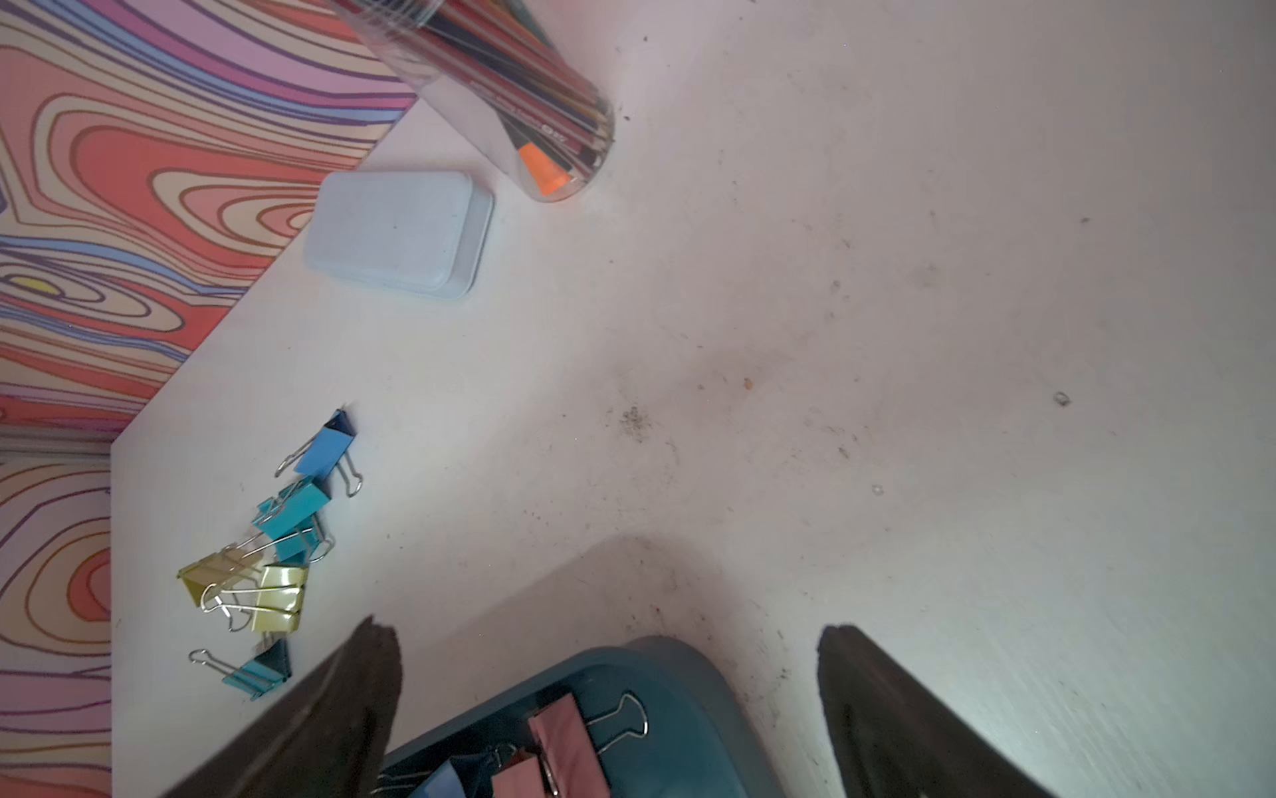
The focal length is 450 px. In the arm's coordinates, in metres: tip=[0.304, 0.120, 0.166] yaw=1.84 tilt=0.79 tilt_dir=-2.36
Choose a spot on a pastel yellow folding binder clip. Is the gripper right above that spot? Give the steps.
Pastel yellow folding binder clip: pixel (272, 602)
Going straight down, the gripper lands at: (755, 563)
Offset right in the image ≈ -0.403 m
Offset up in the image ≈ -0.054 m
Image right, in the arm's axes = (cos(yaw), sin(yaw)) = (cos(1.84), sin(1.84)) = (-0.266, 0.964)
Image up, in the arm's axes = (-sin(yaw), cos(yaw)) = (-0.964, -0.266)
Move = offset right × image right + offset up × image up = -0.403 × (-0.266, 0.964) + (-0.054) × (-0.964, -0.266) = (0.159, -0.374) m
New position = tip + move = (0.304, 0.120) + (0.159, -0.374) = (0.463, -0.254) m
Length of the move = √(0.159² + (-0.374)²) = 0.406 m
Lined up (within 0.02 m)? 0.406 ≥ 0.02, so no
